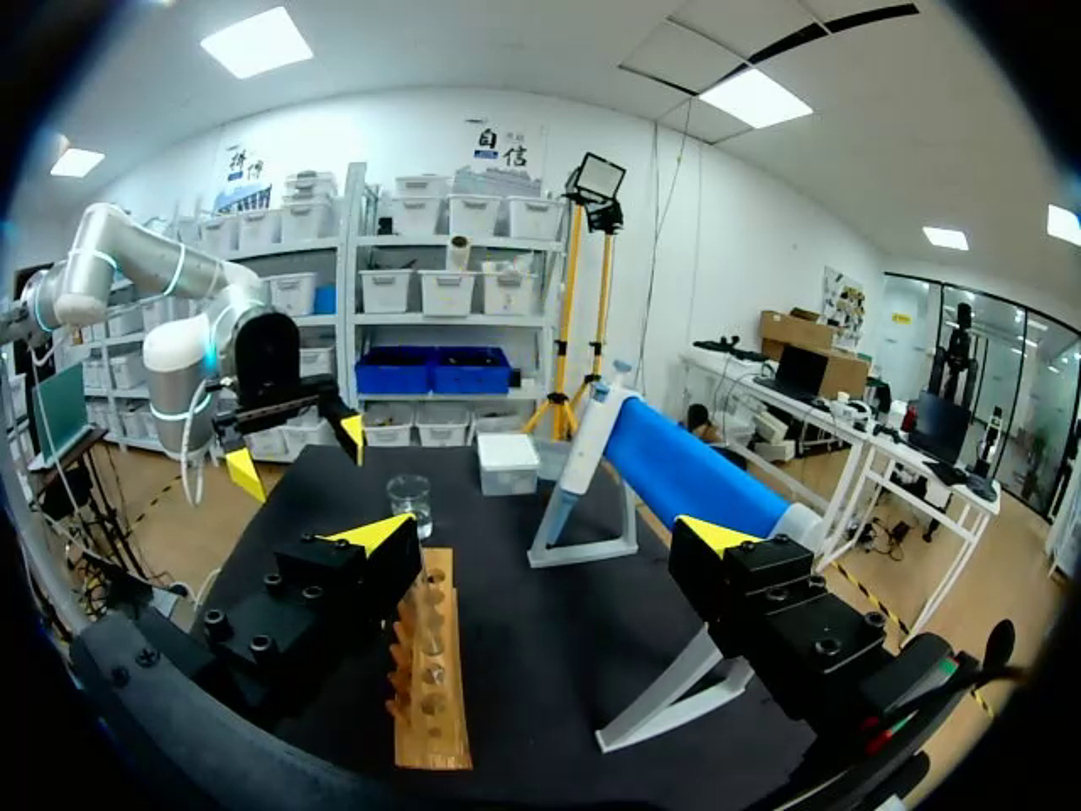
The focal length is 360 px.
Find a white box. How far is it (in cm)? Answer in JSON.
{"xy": [509, 455], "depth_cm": 65.0}
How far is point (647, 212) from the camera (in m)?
2.369
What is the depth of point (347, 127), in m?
1.651
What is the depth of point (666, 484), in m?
0.262
